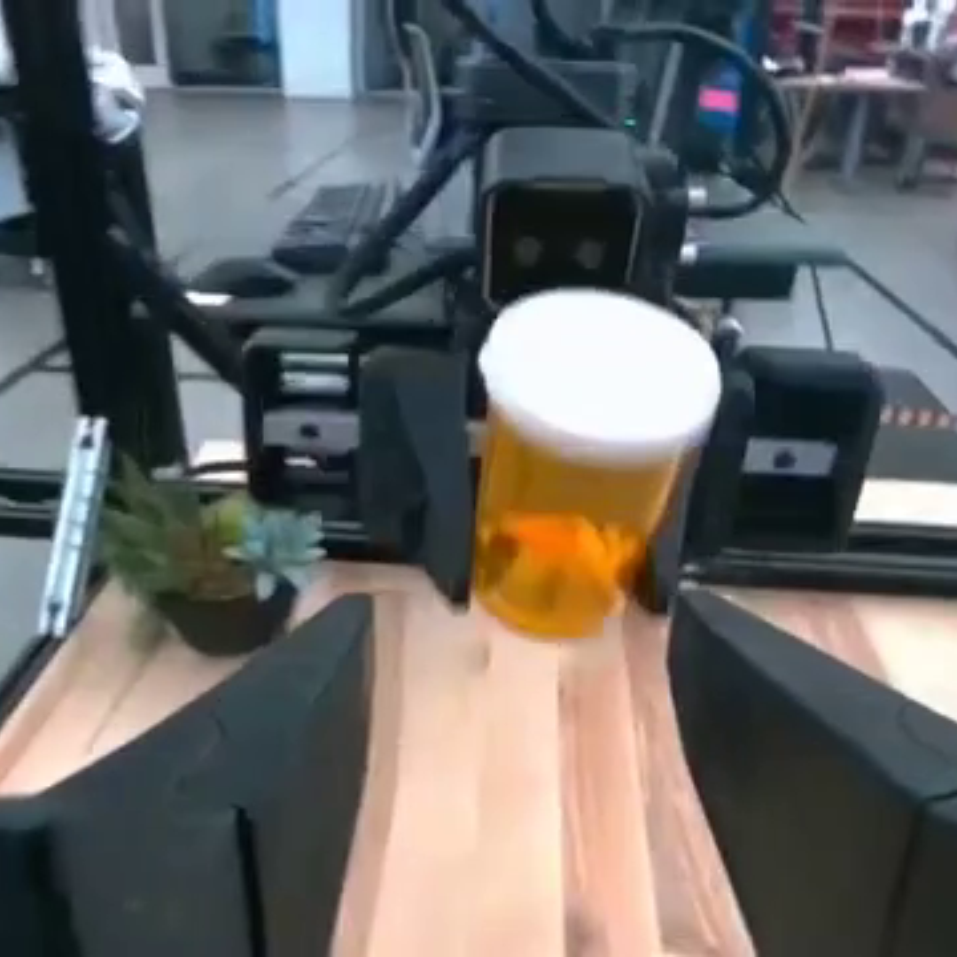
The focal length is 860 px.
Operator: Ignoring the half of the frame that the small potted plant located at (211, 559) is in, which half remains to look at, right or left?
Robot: right
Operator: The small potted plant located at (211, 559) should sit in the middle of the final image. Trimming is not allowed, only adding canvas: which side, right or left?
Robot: left
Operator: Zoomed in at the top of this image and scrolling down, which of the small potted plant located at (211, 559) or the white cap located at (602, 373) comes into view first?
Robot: the white cap
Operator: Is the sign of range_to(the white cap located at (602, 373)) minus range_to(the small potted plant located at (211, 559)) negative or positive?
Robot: negative
